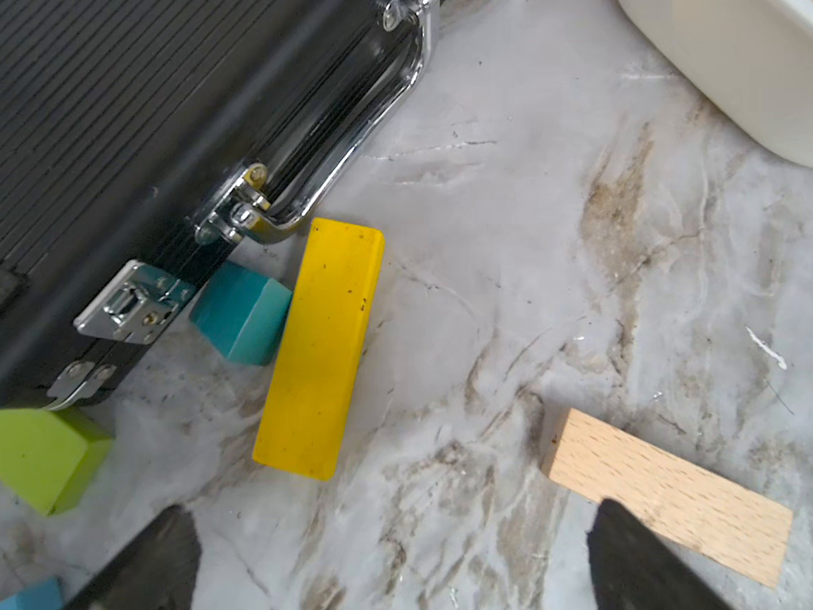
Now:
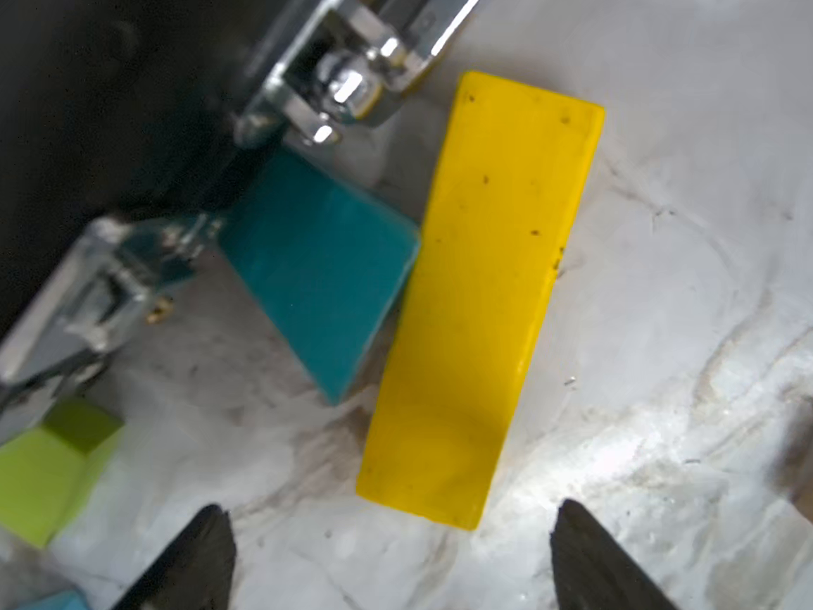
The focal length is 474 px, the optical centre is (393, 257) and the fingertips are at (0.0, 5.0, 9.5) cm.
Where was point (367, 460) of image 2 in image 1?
[260, 433]
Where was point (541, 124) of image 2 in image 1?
[349, 238]
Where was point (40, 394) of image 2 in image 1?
[80, 370]
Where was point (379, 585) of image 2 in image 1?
[272, 557]
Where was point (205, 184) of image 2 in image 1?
[181, 263]
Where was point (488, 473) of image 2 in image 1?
[336, 439]
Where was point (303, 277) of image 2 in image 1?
[227, 314]
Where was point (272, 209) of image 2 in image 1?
[217, 289]
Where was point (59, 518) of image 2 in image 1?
[62, 493]
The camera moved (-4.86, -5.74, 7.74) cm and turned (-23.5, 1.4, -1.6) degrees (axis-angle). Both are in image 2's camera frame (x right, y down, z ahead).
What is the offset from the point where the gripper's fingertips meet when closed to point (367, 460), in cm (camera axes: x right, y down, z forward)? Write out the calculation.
Match in image 1: (260, 433)
Lens distortion: small
Without the rotation = (260, 433) rotated by (23.5, -1.4, 1.6) degrees = (254, 228)
Disparity in y = 228 - 460 = -232 px
Pixels from centre = 228 - 257 = -29 px
Depth = (focal length * move down - pixels from centre * move ahead) / disparity = (474 * (-5.74) - (-29) * 7.74) / (-232) = (-2720.76 - (-224.46)) / (-232) = -2496.3 / (-232) = 10.8 cm
Right of the camera: about -0.6 cm
Down from the camera: about 4.3 cm
Offset = (right, down, depth) - fingertips = (-0.6, 4.3, 10.8) - (0.0, 5.0, 9.5) = (-0.6, -0.7, 1.3) cm
Between the fingers? maybe
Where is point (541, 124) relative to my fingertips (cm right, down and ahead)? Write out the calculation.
Match in image 1: (349, 238)
Lens distortion: small
Without the rotation = (349, 238) rotated by (23.5, -1.4, 1.6) degrees = (335, 26)
Disparity in x = 335 - 541 = -206 px
Pixels from centre = 335 - 393 = -58 px
Depth = (focal length * move right - pixels from centre * move ahead) / disparity = (474 * (-4.86) - (-58) * 7.74) / (-206) = (-2303.64 - (-448.92)) / (-206) = -1854.72 / (-206) = 9.0 cm
Right of the camera = (x - centre x) * depth / focal length = (541 - 393) * 9.0 / 474 = 2.8 cm
Down from the camera = (y - centre y) * depth / focal length = (124 - 257) * 9.0 / 474 = -2.5 cm
Offset = (right, down, depth) - fingertips = (2.8, -2.5, 9.0) - (0.0, 5.0, 9.5) = (2.8, -7.5, -0.5) cm
Between the fingers? no
